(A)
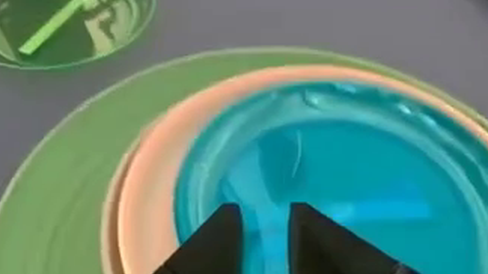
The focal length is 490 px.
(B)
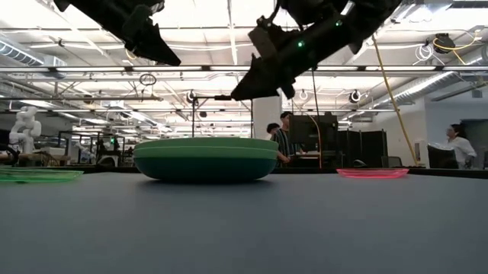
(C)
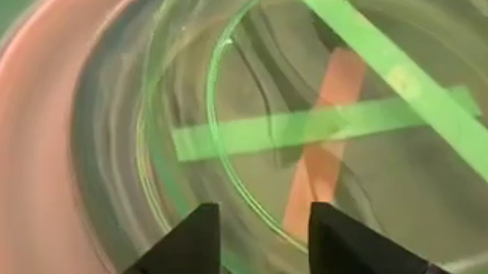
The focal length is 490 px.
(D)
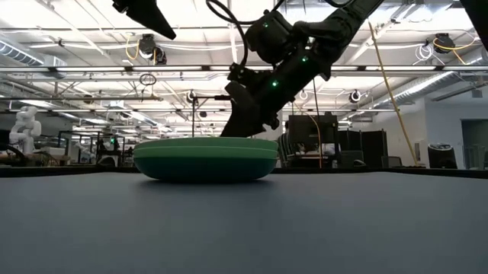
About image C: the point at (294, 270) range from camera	130 mm
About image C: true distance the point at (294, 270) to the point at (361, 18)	95 mm
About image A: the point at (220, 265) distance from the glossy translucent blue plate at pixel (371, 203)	174 mm
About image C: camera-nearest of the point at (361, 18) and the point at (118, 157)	The point at (118, 157)
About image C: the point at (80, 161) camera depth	139 mm
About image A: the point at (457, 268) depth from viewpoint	209 mm
